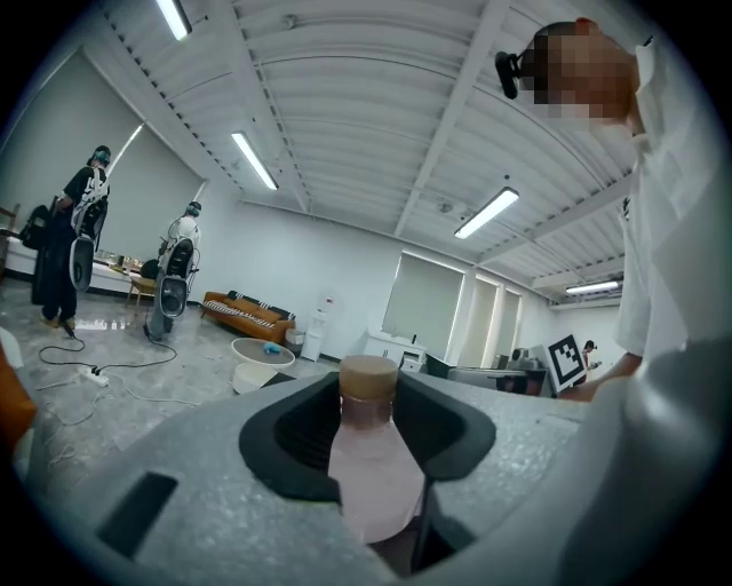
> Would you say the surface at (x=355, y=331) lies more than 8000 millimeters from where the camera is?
No.
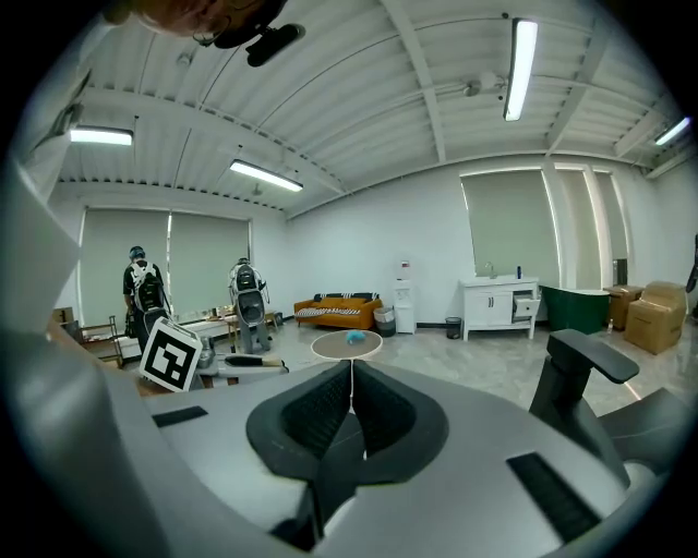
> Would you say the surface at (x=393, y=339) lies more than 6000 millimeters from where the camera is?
No.
